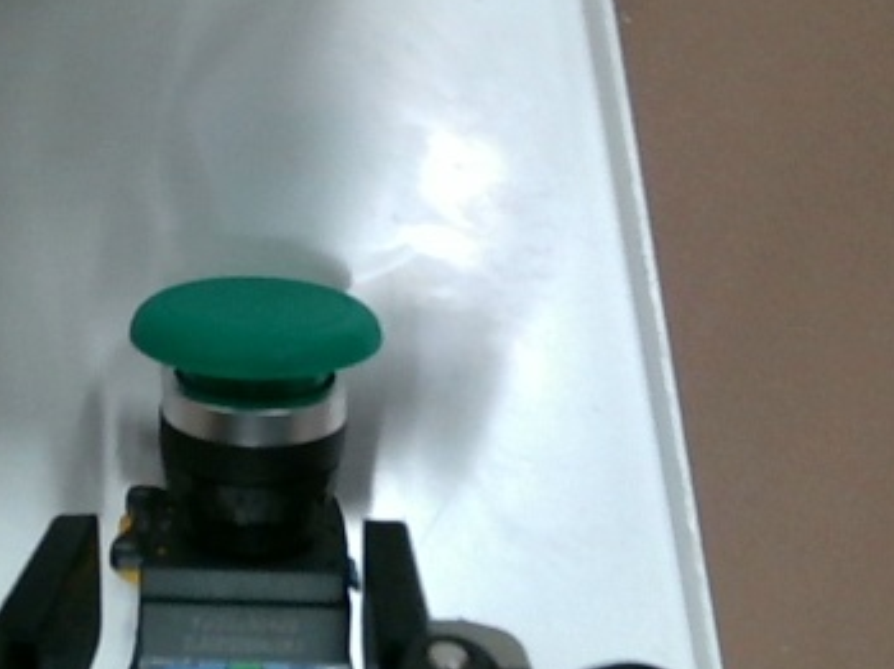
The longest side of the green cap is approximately 0.038 m.
